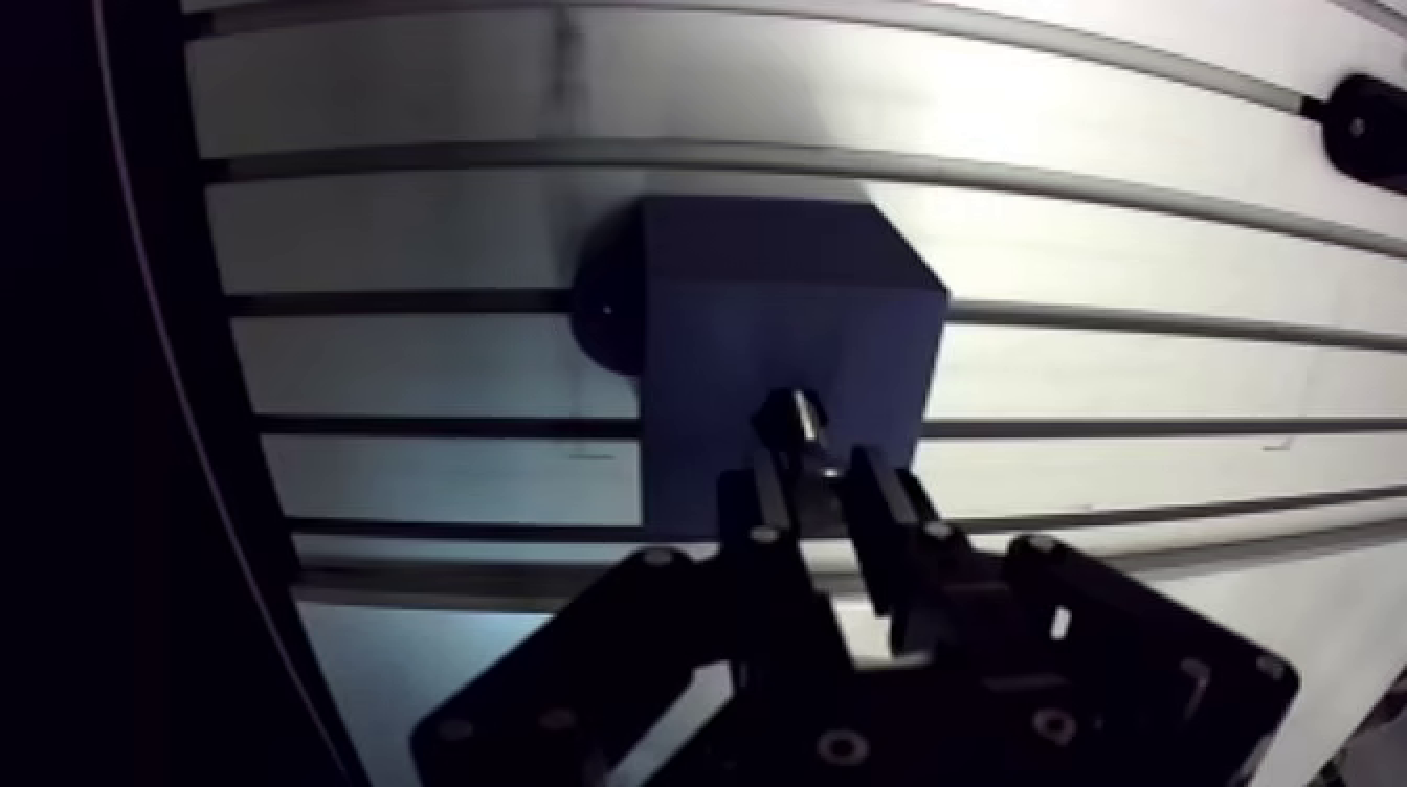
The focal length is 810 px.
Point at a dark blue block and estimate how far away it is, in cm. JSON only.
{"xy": [794, 294], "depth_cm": 18.9}
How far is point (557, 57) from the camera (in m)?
0.220
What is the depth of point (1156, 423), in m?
0.308
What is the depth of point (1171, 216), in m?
0.253
